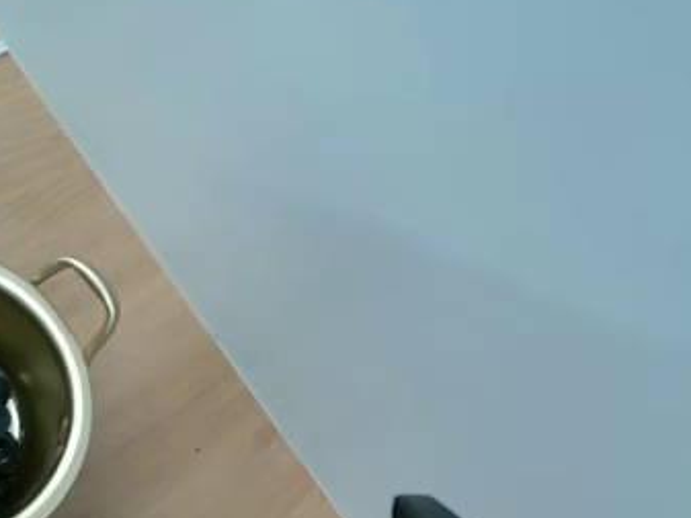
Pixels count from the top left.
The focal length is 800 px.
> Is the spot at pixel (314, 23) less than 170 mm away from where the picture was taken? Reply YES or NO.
NO
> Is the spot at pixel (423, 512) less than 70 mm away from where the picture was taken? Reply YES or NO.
NO
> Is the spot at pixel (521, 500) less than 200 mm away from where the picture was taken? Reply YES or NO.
NO
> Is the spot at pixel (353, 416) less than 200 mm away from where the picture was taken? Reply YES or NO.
NO
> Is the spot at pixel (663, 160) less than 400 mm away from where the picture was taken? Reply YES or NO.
YES
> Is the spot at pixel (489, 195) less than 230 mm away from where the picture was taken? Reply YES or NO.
NO
